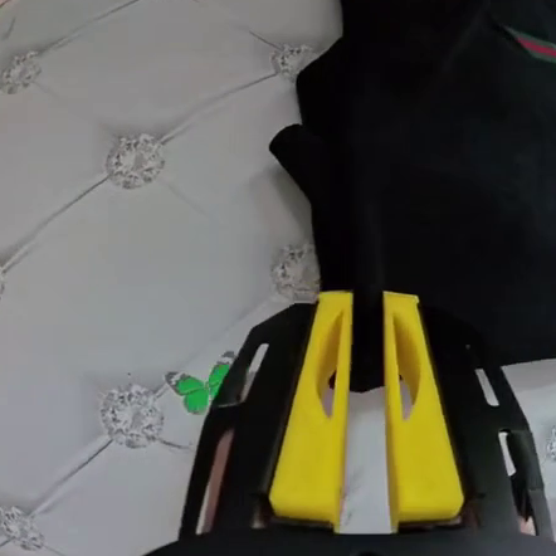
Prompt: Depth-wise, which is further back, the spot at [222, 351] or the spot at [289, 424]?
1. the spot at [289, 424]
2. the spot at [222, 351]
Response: 2

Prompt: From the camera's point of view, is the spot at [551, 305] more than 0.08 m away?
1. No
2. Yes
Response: 2

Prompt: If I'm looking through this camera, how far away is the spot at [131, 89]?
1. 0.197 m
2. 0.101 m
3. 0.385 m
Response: 1

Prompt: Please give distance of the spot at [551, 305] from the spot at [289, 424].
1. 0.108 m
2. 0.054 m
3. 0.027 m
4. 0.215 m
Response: 4

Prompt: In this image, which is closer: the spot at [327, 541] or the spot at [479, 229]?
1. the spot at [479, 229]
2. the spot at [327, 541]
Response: 2

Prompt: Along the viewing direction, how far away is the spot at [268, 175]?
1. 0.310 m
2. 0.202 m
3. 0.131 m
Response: 2

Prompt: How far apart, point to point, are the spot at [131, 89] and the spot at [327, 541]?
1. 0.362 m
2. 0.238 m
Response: 2

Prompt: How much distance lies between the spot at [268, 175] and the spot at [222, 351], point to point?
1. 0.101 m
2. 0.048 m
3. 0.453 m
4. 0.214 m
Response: 1

